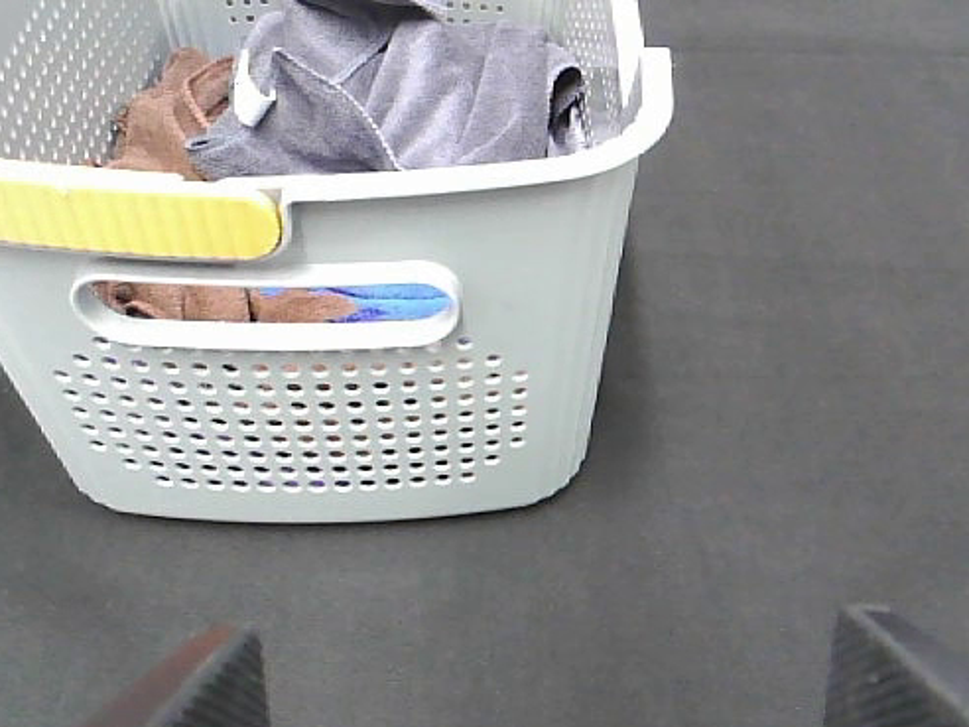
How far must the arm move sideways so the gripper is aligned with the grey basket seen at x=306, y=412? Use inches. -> Left 3.4 inches.
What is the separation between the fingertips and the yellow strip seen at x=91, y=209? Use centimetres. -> 22.5 centimetres.
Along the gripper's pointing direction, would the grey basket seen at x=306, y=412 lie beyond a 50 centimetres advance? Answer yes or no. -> No.
